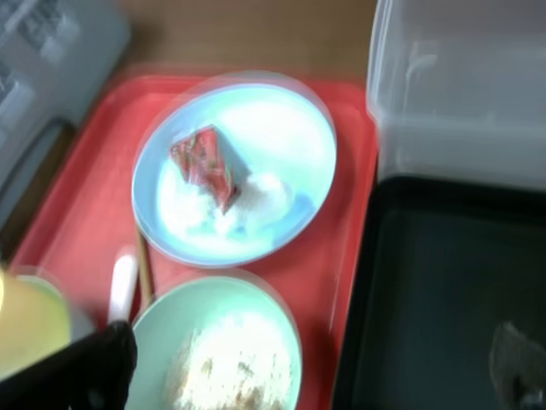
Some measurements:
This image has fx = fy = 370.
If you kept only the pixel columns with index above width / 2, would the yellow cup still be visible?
no

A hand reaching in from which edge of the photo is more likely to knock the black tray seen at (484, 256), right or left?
right

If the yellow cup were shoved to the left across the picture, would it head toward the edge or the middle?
the edge

